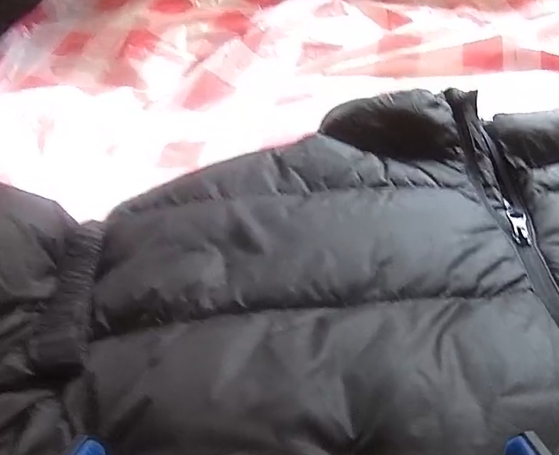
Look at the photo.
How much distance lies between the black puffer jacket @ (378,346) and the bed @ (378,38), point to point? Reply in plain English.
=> The distance is about 19.9 inches.
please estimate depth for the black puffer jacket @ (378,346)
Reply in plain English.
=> The depth is 6.7 inches.
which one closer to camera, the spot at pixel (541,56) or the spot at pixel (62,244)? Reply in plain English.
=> The spot at pixel (62,244) is nearer.
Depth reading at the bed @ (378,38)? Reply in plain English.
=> Its depth is about 22.7 inches.
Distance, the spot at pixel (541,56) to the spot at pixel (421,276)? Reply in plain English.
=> Best guess: 18.4 inches.
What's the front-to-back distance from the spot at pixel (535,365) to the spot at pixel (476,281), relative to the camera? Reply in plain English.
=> I'd say 2.0 inches.
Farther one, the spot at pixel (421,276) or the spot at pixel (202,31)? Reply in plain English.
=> The spot at pixel (202,31) lies farther out.
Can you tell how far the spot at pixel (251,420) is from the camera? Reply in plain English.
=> That's 6.0 inches.
